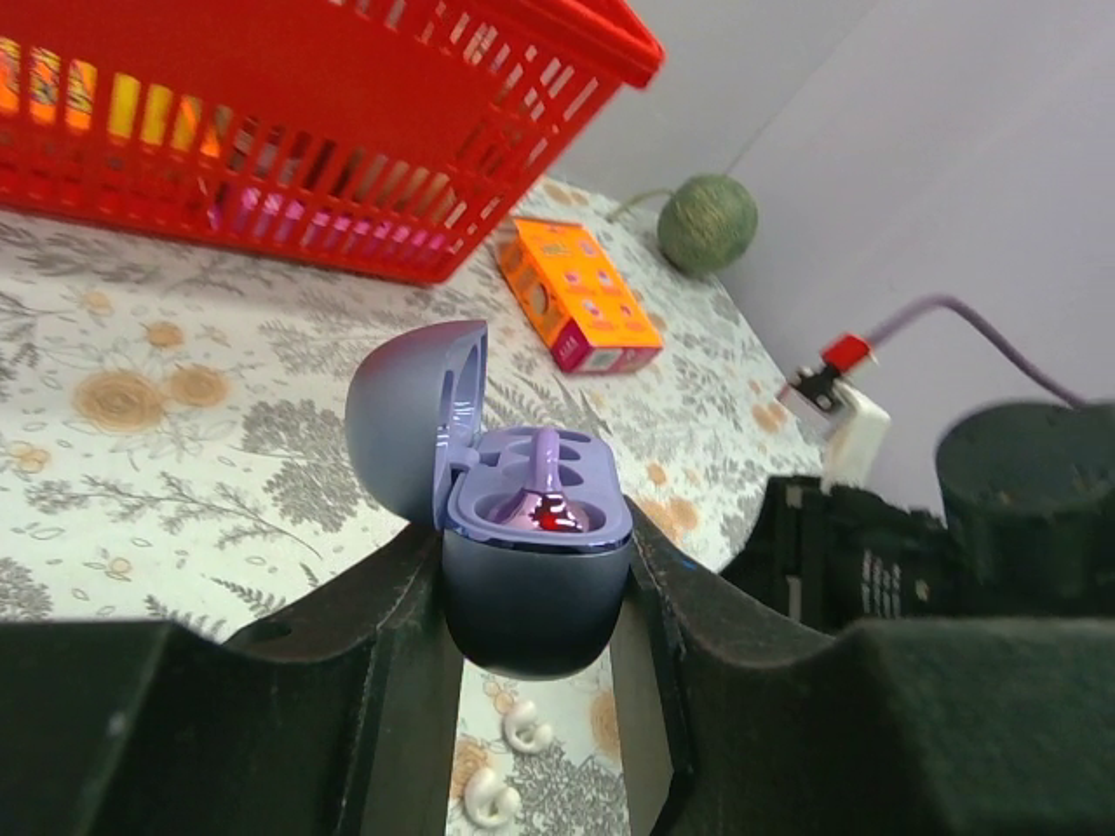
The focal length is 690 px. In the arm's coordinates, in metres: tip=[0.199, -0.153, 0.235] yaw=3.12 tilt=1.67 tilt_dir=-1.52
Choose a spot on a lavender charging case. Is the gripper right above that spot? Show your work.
Lavender charging case: at (532, 596)
Where the gripper would land: (239, 796)
Error right in the image ≈ -0.021 m, after correcting for the viewing angle (in raw pixels, the point is right of the landing spot)
Error up in the image ≈ -0.046 m, after correcting for the viewing angle (in raw pixels, the point is above the landing spot)
Image right, in the arm's axes = (cos(yaw), sin(yaw)) = (cos(3.12), sin(3.12)) = (-1.000, 0.022)
Image up, in the arm's axes = (-sin(yaw), cos(yaw)) = (-0.022, -1.000)
Move = error right × image right + error up × image up = -0.021 × (-1.000, 0.022) + (-0.046) × (-0.022, -1.000) = (0.022, 0.046) m
Target = tip + move = (0.199, -0.153) + (0.022, 0.046) = (0.221, -0.107) m
Distance to move = √(0.022² + 0.046²) = 0.051 m
Lined up (within 0.02 m)? 0.051 ≥ 0.02, so no
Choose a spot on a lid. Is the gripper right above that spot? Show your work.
Lid: at (415, 391)
Where the gripper would land: (239, 796)
Error right in the image ≈ -0.045 m, after correcting for the viewing angle (in raw pixels, the point is right of the landing spot)
Error up in the image ≈ -0.030 m, after correcting for the viewing angle (in raw pixels, the point is above the landing spot)
Image right, in the arm's axes = (cos(yaw), sin(yaw)) = (cos(3.12), sin(3.12)) = (-1.000, 0.022)
Image up, in the arm's axes = (-sin(yaw), cos(yaw)) = (-0.022, -1.000)
Move = error right × image right + error up × image up = -0.045 × (-1.000, 0.022) + (-0.030) × (-0.022, -1.000) = (0.046, 0.029) m
Target = tip + move = (0.199, -0.153) + (0.046, 0.029) = (0.245, -0.124) m
Distance to move = √(0.046² + 0.029²) = 0.054 m
Lined up (within 0.02 m)? 0.054 ≥ 0.02, so no
